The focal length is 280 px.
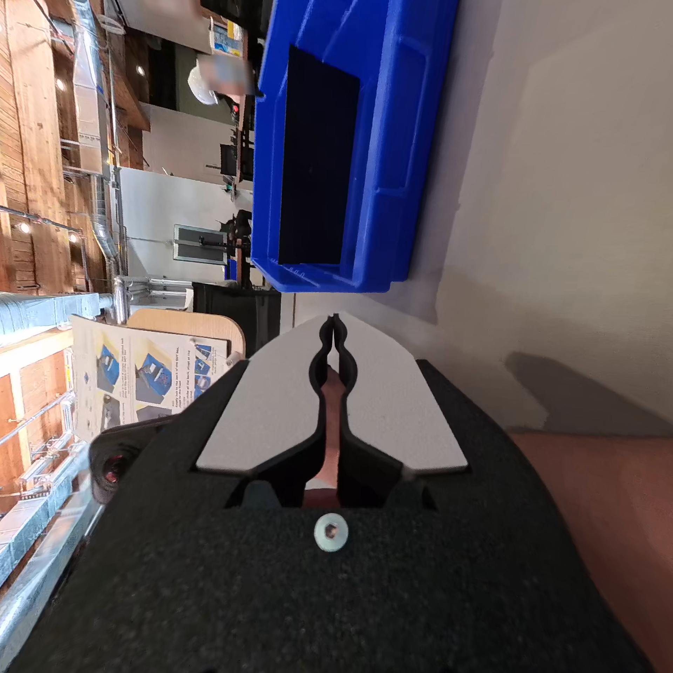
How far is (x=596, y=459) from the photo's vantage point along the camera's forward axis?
0.281ft

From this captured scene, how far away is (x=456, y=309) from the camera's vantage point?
0.587 ft

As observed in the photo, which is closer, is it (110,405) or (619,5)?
(619,5)

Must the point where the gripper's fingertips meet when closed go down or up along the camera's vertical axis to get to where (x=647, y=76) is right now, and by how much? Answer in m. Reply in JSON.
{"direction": "up", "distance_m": 0.080}

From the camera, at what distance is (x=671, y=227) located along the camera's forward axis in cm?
9.2

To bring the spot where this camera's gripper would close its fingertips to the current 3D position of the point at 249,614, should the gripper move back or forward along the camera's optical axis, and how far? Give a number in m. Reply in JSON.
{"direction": "back", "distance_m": 0.103}

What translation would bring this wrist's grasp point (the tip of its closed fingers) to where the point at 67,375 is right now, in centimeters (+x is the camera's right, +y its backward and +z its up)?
(-422.4, -429.1, -61.8)

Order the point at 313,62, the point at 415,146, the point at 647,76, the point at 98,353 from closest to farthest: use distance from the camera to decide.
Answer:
1. the point at 647,76
2. the point at 415,146
3. the point at 313,62
4. the point at 98,353

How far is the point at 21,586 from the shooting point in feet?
9.823

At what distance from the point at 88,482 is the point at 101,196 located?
457.4 cm

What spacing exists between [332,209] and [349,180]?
0.120 feet

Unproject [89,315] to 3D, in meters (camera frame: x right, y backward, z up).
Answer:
(-3.351, -3.837, 0.288)

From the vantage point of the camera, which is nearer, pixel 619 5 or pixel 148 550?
pixel 148 550

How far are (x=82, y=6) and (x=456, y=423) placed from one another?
6.669 m

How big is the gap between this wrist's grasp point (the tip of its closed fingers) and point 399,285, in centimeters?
11.5

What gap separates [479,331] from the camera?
6.37 inches

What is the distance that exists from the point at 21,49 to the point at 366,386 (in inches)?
255.48

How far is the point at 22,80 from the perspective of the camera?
3655 millimetres

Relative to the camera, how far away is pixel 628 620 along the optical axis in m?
0.072

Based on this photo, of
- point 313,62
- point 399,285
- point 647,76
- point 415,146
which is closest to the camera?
point 647,76

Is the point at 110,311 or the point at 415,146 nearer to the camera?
the point at 415,146

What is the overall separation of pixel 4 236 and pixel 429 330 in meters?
4.725

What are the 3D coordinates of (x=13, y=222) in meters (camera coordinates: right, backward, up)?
(-3.987, -3.481, 1.402)

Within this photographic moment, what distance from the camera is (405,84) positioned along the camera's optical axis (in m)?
0.166

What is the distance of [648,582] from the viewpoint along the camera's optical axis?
0.229 feet

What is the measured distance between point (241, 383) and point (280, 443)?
0.085 feet

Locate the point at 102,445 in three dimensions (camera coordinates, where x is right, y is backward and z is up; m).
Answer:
(-0.132, -0.159, -0.061)
